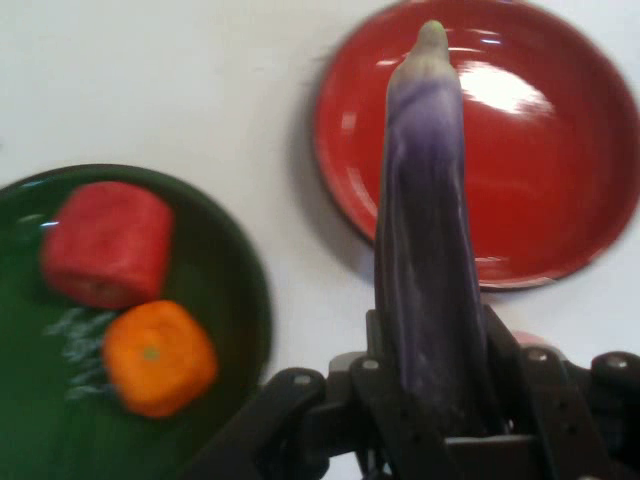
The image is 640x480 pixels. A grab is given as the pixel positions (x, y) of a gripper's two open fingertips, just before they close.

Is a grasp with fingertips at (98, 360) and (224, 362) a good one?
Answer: Yes

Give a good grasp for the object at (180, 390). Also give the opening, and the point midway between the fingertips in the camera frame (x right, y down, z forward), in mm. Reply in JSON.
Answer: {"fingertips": [[101, 397], [217, 327]], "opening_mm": 76, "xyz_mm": [-94, 73, 361]}

